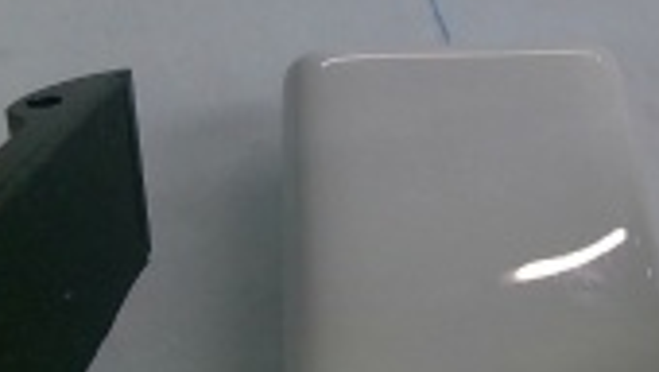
Which is the closer of the two, the spot at pixel (265, 87) or the white plug adapter at (470, 238)? Answer in JSON.
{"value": "white plug adapter at (470, 238)"}
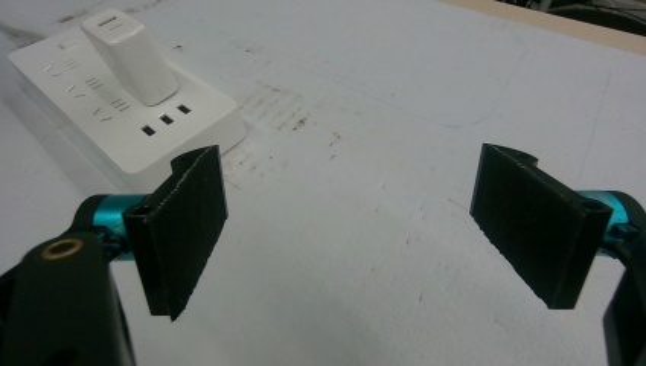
Which is the closer of the two, the spot at pixel (340, 80) or the strip at (194, 115)? Answer in JSON.
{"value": "strip at (194, 115)"}
